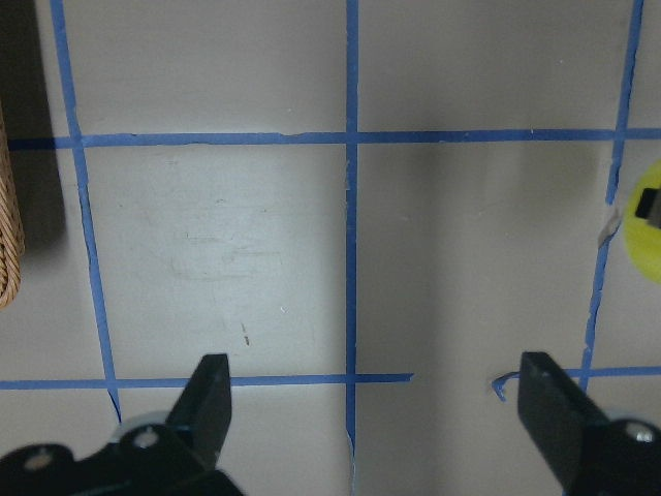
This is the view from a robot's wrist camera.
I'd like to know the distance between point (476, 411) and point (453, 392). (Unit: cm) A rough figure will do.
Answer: About 3 cm, straight-line.
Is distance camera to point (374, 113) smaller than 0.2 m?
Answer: no
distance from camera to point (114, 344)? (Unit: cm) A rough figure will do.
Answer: Roughly 47 cm from the viewpoint.
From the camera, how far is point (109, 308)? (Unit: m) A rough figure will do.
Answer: 0.46 m from the camera.
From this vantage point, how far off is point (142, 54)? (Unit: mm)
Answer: About 395 mm from the camera.
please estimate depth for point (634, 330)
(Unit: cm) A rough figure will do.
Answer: It's roughly 48 cm from the lens.
